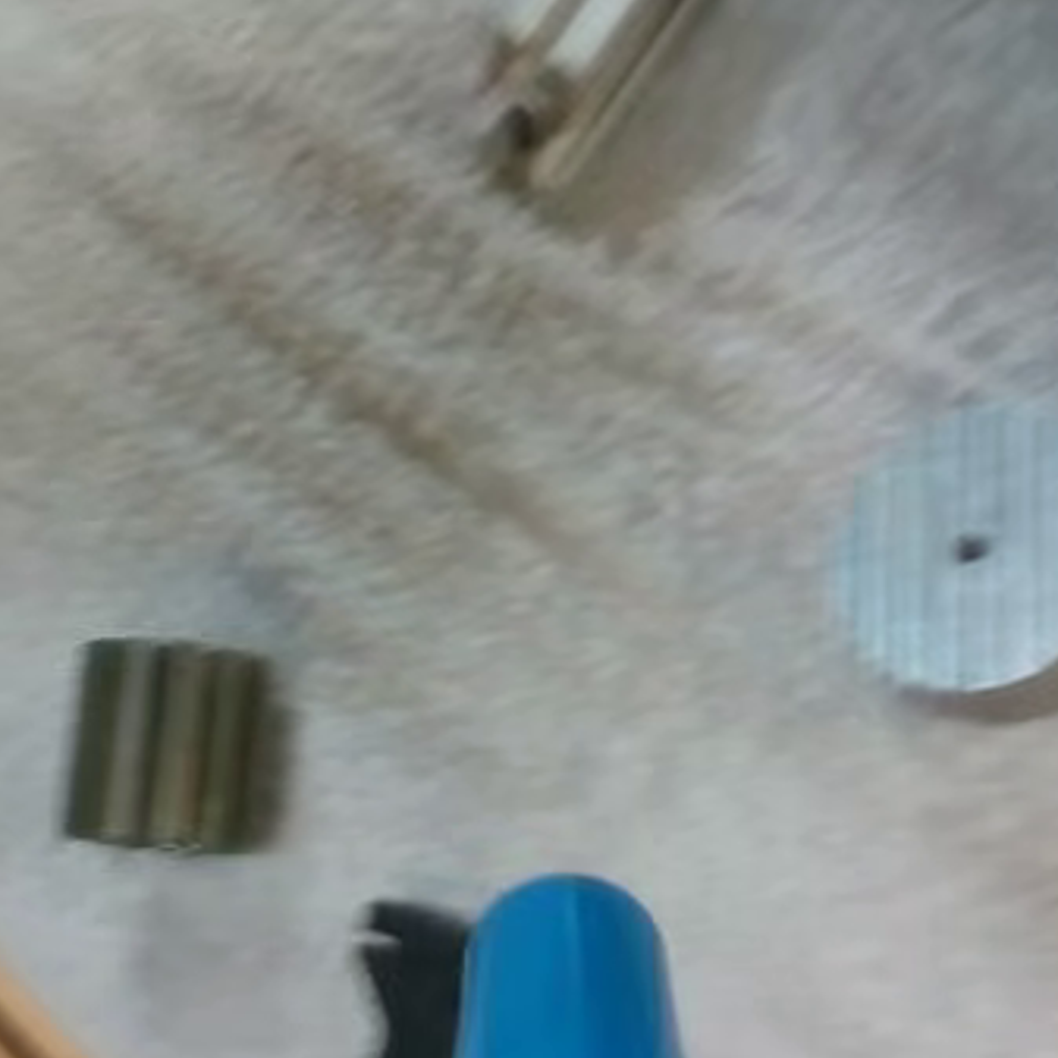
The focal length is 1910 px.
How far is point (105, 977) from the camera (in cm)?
41.9
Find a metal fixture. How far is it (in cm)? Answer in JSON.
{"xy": [987, 554], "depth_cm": 31.7}
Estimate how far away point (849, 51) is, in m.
0.376
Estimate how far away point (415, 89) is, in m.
0.424
